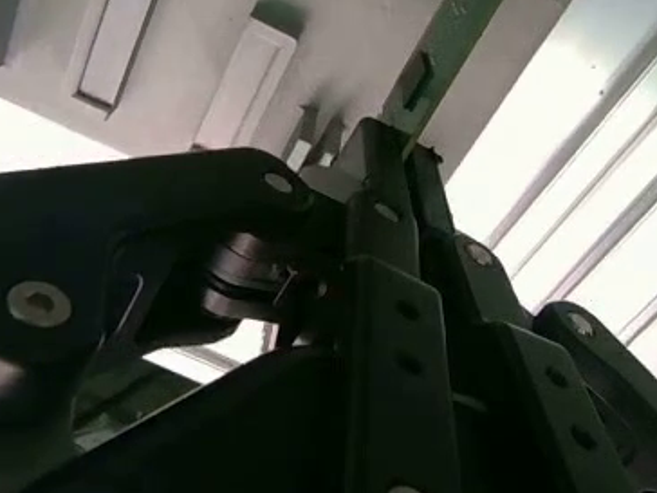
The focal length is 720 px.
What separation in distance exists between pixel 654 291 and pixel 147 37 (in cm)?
22.4

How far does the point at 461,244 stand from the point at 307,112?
12.9 centimetres

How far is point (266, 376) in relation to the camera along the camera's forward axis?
0.278 feet

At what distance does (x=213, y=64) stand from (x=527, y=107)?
0.367 ft

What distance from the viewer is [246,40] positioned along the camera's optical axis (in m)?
0.229

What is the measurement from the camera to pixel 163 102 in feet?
0.826

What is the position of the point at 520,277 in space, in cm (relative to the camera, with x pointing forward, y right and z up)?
(29.7, 8.0, -1.3)

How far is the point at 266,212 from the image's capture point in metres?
0.110

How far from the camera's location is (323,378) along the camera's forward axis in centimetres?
8.8

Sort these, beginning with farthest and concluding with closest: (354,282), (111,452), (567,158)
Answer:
(567,158) > (354,282) > (111,452)

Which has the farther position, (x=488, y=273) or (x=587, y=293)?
(x=587, y=293)

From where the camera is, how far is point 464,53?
15.3 centimetres

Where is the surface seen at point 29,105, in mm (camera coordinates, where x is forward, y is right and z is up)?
(257, -108, 51)

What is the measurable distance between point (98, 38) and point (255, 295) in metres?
0.154

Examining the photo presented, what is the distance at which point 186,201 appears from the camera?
10.2 cm

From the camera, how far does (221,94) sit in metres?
0.241

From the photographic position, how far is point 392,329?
3.53 inches

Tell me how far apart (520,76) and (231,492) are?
20.9cm

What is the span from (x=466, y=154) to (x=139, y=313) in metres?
0.181

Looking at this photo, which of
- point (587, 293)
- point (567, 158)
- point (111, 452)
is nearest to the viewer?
point (111, 452)

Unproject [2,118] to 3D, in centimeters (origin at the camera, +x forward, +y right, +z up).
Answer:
(27.0, -12.3, 4.9)

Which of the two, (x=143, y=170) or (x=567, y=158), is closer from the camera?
(x=143, y=170)

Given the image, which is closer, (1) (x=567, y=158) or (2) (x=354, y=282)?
(2) (x=354, y=282)
